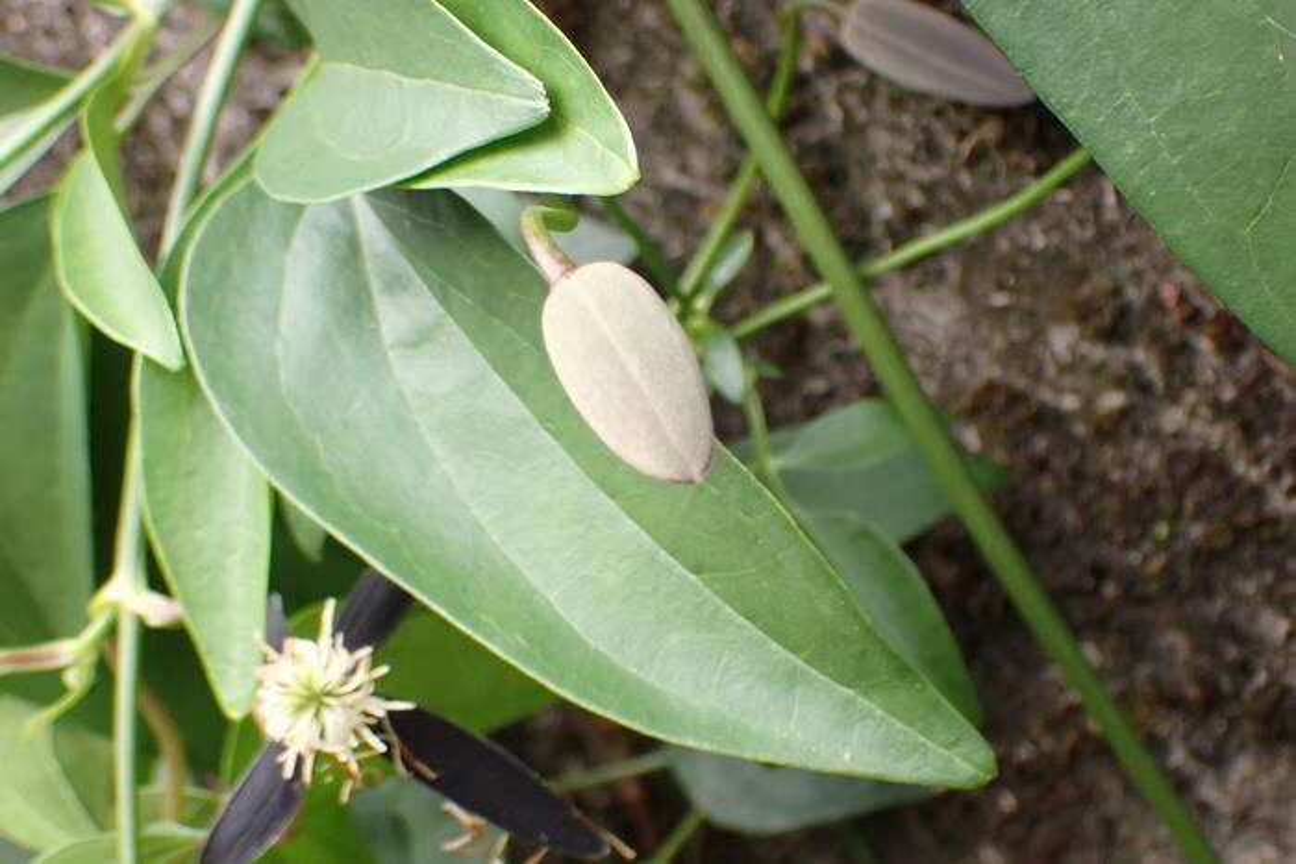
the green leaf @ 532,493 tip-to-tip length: 7 centimeters.
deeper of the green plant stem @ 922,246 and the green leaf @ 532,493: The green plant stem.
